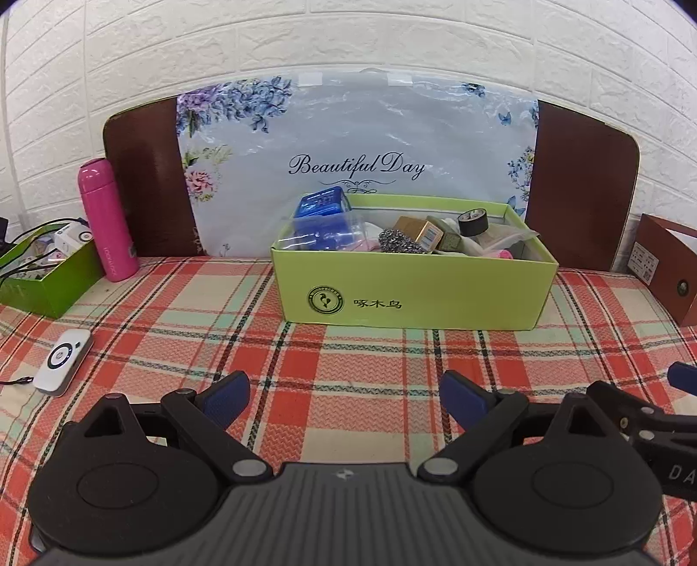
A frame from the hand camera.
(1) Less than 30 centimeters from the camera: is that where the floral bag @ <356, 144> is? Answer yes or no.
Solution: no
(2) Please compute the straight-line distance between the light green box @ <413, 295> and the steel scourer @ <399, 241>. A rough figure will do. Tell me briefly.
Solution: About 6 centimeters.
(3) What's the z-distance of the pink bottle @ <106, 222> from the camera? A rough figure will do. Tell me briefly.
Solution: 39 centimeters from the camera.
(4) How far into the scene is the plaid cloth @ <348, 362>, counting from the camera? A rough figure will do. Answer in a sentence.
Solution: It's about 30 centimeters away.
(5) how far away is the light green box @ <413, 295> from the camera in this shot
A rough figure will do. Tell me briefly.
Solution: Looks like 30 centimeters.
(6) From the plaid cloth @ <348, 362>, how far is the pink bottle @ <106, 222>? A rough figure will do. Tell me briefly.
Solution: Around 41 centimeters.
